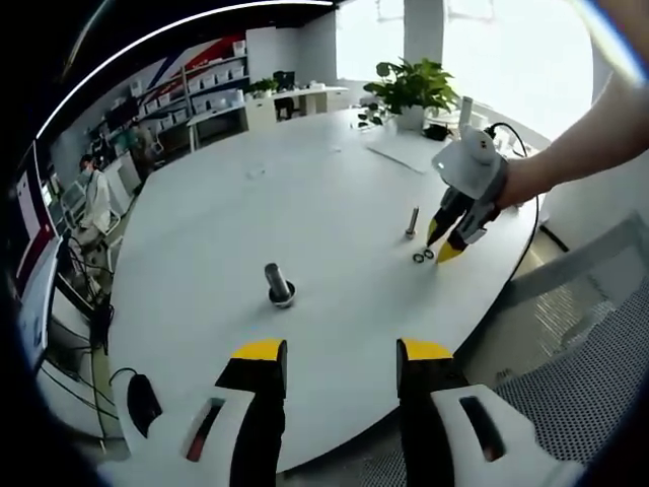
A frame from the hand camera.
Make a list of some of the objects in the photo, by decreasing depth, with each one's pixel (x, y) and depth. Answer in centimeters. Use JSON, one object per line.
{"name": "white storage bin", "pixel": [200, 106], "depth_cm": 342.5}
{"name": "white desk", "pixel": [312, 100], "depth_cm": 297.9}
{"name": "green potted plant", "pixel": [264, 87], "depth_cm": 249.7}
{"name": "green potted plant", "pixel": [404, 90], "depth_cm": 67.9}
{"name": "white desk", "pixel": [297, 231], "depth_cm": 37.4}
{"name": "small metal bolt", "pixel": [282, 292], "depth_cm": 25.6}

